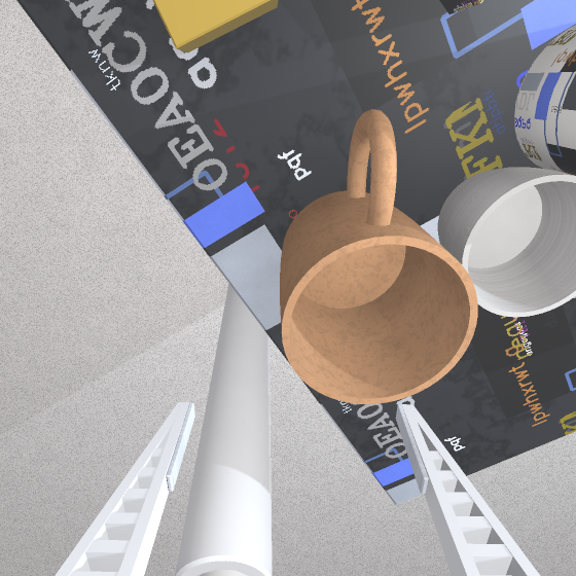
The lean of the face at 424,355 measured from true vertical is 0°.
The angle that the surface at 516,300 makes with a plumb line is 3°.
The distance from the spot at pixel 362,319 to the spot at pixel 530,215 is 11 cm.
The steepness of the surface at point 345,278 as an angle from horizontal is 0°.
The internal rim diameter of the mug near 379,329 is 8 cm.
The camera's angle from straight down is 27°.
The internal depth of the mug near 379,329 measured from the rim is 8 cm.
